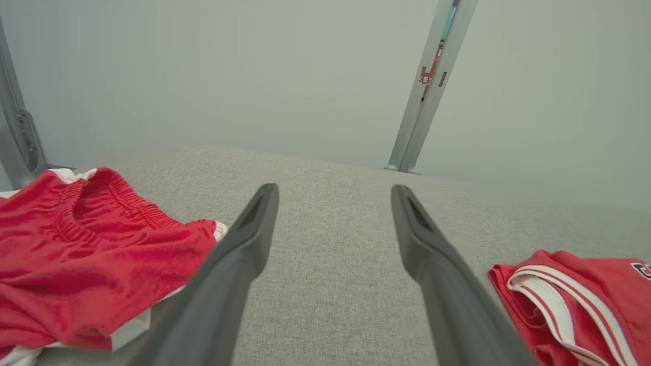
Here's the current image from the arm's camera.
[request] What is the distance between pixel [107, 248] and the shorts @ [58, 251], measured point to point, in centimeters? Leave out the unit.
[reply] 3.6
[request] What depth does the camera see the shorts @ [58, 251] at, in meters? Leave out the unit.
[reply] 0.192
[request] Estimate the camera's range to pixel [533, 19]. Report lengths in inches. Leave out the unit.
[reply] 23.5
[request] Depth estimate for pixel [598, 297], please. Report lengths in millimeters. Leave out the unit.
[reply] 224
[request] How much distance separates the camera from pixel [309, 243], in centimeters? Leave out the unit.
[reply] 27.8
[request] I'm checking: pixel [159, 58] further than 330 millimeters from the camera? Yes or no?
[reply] yes
